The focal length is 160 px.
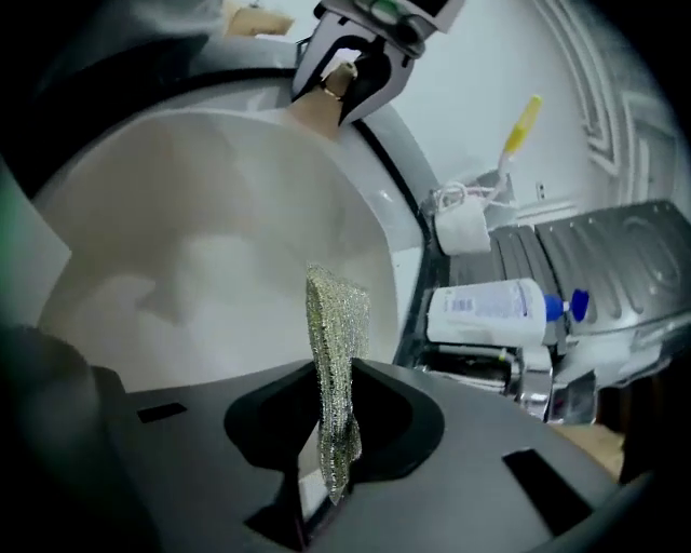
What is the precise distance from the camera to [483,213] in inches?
8.22

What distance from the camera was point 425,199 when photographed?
25.1cm

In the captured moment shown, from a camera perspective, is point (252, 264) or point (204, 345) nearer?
point (204, 345)

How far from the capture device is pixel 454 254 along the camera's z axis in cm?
28.5

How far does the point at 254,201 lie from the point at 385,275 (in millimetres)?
164

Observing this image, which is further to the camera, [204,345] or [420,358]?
[420,358]

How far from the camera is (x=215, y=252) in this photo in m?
0.137

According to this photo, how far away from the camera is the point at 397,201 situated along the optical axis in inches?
9.52

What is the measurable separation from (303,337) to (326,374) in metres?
0.108

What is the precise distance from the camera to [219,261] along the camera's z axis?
0.139 meters

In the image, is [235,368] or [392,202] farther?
[392,202]

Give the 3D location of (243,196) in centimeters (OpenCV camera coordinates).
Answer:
(-10.3, -8.3, 14.4)

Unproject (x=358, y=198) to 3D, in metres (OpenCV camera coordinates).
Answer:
(0.017, -0.080, 0.158)

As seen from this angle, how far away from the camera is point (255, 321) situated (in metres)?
0.155

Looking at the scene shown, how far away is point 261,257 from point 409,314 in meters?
0.186

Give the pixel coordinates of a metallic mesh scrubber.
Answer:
[335,355]

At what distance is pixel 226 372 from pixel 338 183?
21.8 cm

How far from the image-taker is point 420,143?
12.48 inches
